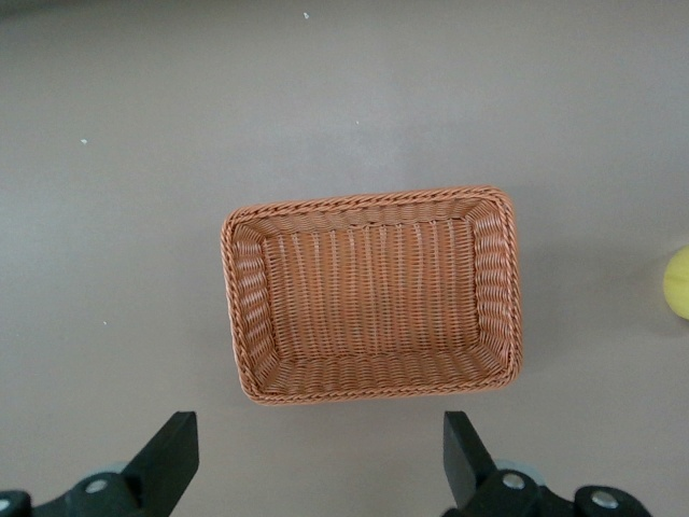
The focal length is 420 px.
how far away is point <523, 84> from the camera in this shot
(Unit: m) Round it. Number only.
0.52
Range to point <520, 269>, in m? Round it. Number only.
0.54
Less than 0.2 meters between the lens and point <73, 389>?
no
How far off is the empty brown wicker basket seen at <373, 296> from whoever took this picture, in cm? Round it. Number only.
55
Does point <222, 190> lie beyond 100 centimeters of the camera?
no
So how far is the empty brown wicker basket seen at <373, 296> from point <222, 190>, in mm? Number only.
241
